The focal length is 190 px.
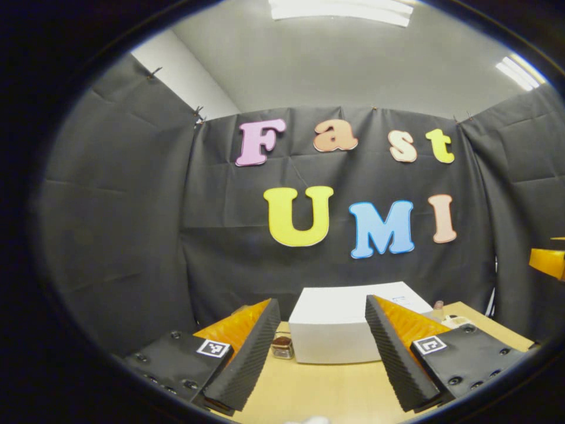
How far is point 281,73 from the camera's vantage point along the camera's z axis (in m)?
1.61

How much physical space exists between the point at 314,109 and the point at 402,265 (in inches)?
48.10

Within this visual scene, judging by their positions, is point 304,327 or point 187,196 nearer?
point 304,327

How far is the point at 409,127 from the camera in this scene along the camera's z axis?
3.019 feet

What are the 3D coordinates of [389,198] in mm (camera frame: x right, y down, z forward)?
(558, -86, 874)

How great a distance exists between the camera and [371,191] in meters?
0.90

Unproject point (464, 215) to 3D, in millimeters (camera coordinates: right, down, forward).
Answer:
(1075, 22, 736)

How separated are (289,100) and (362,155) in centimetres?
169.4

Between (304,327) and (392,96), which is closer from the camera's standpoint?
(304,327)

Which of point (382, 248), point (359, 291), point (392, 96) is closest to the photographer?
point (359, 291)

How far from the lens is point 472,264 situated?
634mm

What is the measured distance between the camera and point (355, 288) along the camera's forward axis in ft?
2.13

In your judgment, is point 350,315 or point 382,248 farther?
point 382,248

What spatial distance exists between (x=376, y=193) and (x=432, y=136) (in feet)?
2.29

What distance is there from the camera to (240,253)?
91.8 centimetres

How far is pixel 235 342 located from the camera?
3.06 inches

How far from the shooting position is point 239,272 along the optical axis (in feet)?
2.96

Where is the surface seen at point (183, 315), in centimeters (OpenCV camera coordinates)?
(-58.0, 62.4, 78.1)

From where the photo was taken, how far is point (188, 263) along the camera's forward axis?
91.1 centimetres

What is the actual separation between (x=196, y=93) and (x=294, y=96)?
3.989 ft

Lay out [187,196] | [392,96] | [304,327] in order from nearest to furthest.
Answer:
1. [304,327]
2. [187,196]
3. [392,96]

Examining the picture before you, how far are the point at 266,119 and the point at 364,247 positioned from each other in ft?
3.47

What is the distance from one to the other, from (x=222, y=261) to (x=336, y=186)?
736 millimetres
